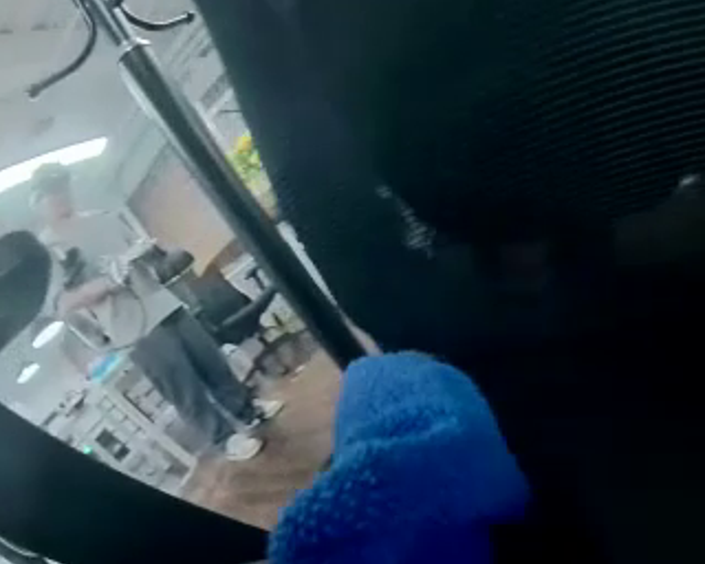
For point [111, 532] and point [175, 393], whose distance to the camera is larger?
point [175, 393]
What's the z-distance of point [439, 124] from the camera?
roughly 13.7 cm
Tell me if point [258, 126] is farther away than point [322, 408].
no
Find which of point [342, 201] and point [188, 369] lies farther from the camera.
point [188, 369]
